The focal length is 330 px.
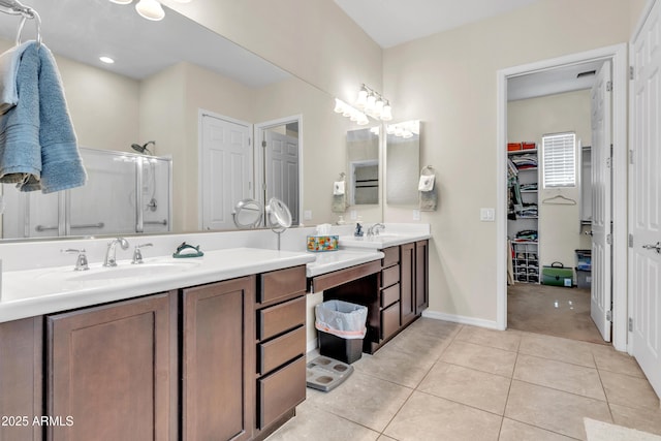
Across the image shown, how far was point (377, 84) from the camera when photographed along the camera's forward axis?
3.54 meters

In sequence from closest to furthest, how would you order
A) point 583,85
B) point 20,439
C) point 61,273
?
1. point 20,439
2. point 61,273
3. point 583,85

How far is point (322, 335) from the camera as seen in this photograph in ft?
7.86

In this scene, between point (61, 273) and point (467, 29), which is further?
point (467, 29)

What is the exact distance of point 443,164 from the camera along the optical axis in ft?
10.6

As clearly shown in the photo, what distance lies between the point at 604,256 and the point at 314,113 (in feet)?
8.32

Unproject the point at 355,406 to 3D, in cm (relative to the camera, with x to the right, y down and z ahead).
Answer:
(14, 100, 180)

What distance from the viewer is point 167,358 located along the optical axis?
3.53ft

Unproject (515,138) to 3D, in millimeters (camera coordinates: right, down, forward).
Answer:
(2785, -1226, 5031)

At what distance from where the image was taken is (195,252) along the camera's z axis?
5.20 feet

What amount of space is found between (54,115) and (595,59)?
11.3 ft

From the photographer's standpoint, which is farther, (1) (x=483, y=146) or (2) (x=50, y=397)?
(1) (x=483, y=146)

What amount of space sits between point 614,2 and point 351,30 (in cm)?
203

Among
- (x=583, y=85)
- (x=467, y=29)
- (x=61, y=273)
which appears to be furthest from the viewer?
(x=583, y=85)

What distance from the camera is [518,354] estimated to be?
8.04 ft

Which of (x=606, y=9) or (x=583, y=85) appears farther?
(x=583, y=85)

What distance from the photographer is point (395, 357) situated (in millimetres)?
2385

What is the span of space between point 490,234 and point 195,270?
2648mm

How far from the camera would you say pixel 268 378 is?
1.42 meters

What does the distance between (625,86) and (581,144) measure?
2.53 m

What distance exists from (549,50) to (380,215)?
6.64 ft

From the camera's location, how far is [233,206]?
78.7 inches

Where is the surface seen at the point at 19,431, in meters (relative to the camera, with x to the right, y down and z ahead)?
(-0.74, 0.50, 0.80)
